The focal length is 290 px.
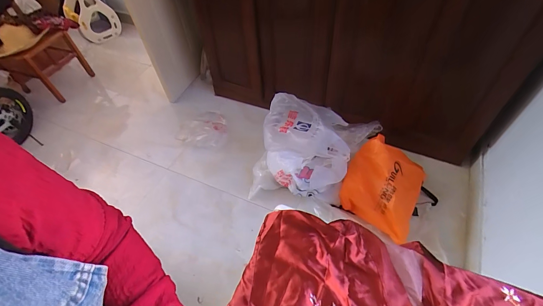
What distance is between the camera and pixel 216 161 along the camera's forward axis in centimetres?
164.1

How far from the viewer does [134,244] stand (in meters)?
0.391

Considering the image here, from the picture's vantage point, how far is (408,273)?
458 millimetres

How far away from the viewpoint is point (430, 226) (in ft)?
4.607

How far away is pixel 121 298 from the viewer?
35.3 centimetres

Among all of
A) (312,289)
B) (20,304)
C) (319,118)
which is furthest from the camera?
(319,118)

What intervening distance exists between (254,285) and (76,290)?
0.302 meters

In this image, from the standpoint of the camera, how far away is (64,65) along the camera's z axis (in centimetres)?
181.9

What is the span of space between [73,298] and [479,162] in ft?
5.756

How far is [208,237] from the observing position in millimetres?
1372

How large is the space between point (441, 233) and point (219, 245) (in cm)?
106.0

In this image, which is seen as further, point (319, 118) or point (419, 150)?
point (419, 150)

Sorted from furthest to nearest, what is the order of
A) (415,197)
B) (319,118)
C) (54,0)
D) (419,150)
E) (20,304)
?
(54,0) → (419,150) → (319,118) → (415,197) → (20,304)

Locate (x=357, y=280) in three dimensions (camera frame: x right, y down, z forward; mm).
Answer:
(140, 207, 464)

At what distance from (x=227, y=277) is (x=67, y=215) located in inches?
44.38

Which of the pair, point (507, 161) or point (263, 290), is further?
point (507, 161)

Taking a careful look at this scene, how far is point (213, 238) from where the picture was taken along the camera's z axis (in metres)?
1.369

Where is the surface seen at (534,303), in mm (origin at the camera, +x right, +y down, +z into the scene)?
(393, 224, 426)

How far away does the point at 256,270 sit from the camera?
483mm

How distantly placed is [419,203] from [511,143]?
0.498 m

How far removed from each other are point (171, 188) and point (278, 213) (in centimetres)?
108.9

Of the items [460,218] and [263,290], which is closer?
[263,290]

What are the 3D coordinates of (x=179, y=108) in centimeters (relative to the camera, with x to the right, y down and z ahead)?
(-54.9, -26.2, 170.2)
